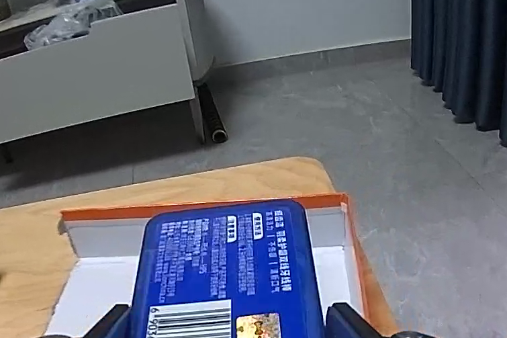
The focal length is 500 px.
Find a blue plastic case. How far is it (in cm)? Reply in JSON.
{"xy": [226, 309], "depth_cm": 12.7}
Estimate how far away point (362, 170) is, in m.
1.152
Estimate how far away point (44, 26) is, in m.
1.097
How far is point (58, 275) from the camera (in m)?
0.401
